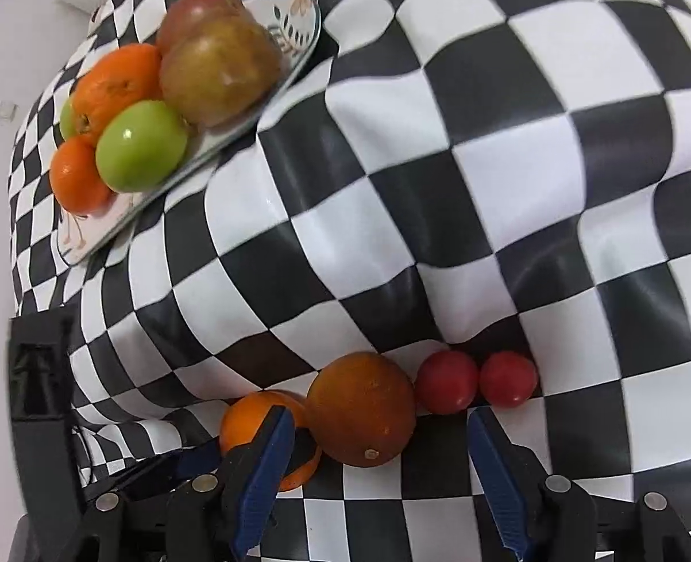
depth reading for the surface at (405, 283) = 146 mm
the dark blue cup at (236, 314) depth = no dark blue cup in view
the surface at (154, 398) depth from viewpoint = 199 mm
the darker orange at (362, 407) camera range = 143 mm
